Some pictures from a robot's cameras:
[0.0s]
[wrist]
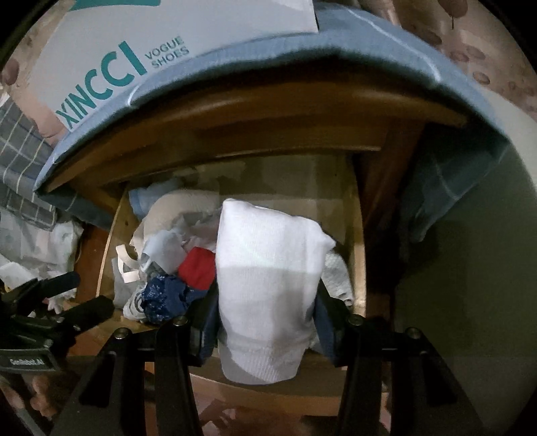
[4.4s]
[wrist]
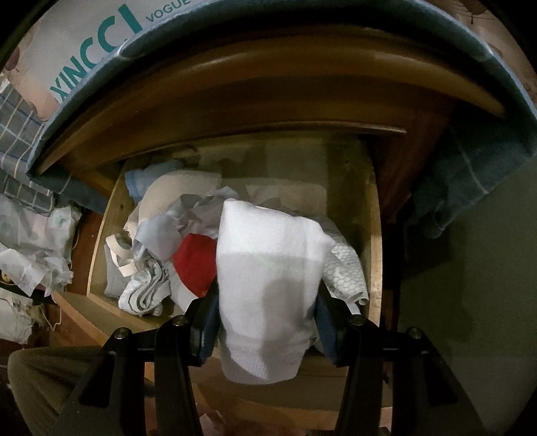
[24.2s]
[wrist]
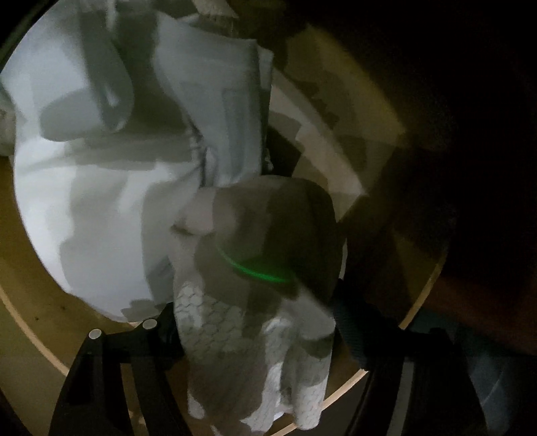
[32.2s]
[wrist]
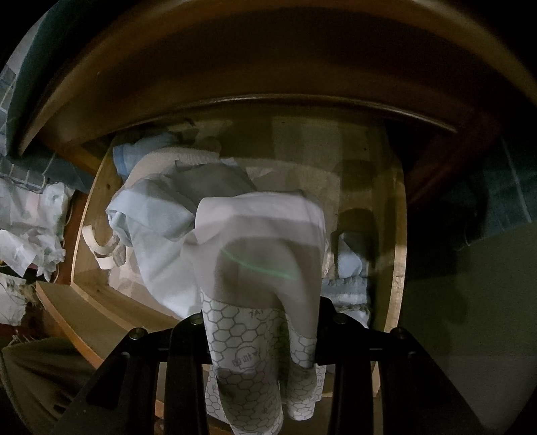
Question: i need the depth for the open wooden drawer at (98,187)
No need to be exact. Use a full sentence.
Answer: The distance between the lens and the open wooden drawer at (98,187) is 207 mm.

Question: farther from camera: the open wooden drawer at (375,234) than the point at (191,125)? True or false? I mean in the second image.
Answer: True.

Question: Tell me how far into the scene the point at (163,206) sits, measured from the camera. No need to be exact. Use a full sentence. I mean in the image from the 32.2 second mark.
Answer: Looking through the camera, the point at (163,206) is about 137 mm away.

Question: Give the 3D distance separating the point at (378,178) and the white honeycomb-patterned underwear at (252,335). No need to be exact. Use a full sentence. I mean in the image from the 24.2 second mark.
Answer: Taking depth into account, the point at (378,178) and the white honeycomb-patterned underwear at (252,335) are 148 mm apart.

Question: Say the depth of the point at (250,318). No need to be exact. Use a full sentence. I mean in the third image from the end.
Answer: The point at (250,318) has a depth from the camera of 95 mm.

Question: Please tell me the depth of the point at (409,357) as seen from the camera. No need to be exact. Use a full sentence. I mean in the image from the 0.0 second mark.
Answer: Along the camera's viewing axis, the point at (409,357) is 51 mm out.

